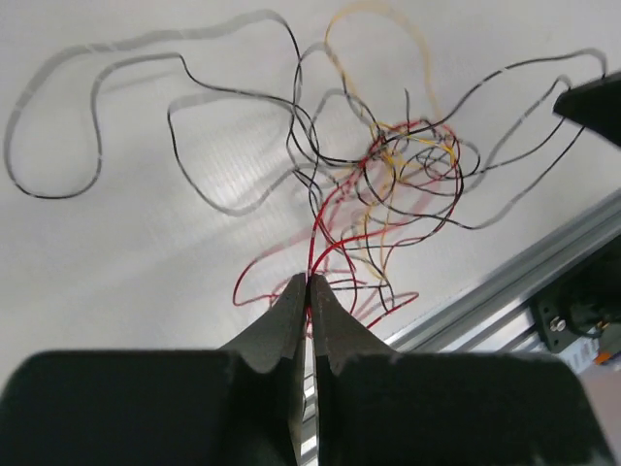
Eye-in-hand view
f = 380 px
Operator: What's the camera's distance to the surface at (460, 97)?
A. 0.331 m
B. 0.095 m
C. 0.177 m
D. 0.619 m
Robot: A
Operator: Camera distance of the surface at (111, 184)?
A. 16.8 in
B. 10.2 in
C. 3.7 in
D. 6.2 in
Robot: B
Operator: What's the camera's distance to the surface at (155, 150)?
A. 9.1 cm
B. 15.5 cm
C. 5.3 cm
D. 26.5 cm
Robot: D
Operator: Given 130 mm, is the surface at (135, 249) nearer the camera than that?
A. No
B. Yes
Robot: A
